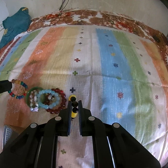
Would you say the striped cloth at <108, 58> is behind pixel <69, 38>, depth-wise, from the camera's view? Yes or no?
No.
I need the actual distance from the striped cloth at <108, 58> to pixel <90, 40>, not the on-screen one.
Approximately 14.3cm.
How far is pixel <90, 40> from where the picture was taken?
Approximately 34.5cm.
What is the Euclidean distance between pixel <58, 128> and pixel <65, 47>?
Approximately 32.3cm.
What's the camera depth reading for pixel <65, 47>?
Approximately 31.3cm.
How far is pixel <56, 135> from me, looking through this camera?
Approximately 6.1cm.
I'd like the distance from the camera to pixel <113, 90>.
Approximately 22.5cm.
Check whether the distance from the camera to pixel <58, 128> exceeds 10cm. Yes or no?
No.
